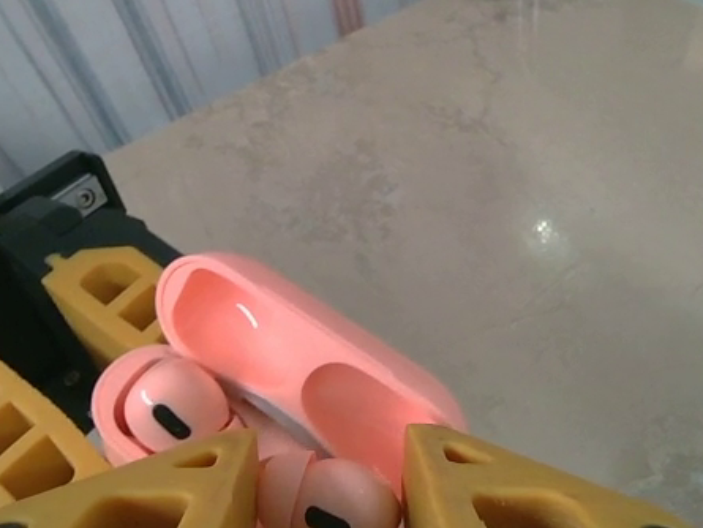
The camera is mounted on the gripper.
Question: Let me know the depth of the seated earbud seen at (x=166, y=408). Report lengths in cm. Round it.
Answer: 10 cm

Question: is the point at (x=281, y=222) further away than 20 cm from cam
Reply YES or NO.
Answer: YES

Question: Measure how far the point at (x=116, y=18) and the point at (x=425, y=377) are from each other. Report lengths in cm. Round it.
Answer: 60 cm

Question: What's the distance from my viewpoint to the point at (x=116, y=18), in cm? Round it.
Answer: 59 cm

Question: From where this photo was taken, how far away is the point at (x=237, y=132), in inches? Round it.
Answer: 23 in

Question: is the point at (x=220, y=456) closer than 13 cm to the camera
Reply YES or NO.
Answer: YES

